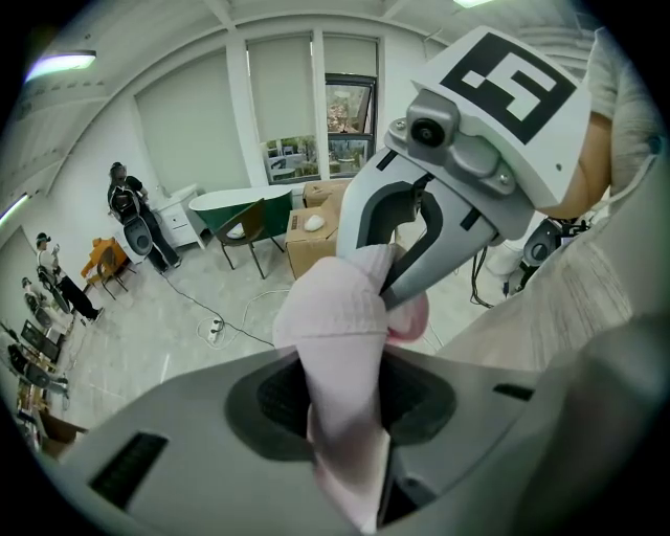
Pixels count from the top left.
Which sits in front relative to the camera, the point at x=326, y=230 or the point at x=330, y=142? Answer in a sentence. Between the point at x=330, y=142 and the point at x=326, y=230, the nearer to the camera turns out to be the point at x=326, y=230.
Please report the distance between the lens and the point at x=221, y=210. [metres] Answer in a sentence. From the viewpoint of this photo, the point at x=221, y=210 is 1.49 metres away.
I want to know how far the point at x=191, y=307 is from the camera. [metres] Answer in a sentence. Along the camera's viewing axis, the point at x=191, y=307 is 1.25 metres out.
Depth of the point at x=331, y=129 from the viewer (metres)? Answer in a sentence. The point at x=331, y=129 sits 1.91 metres from the camera.
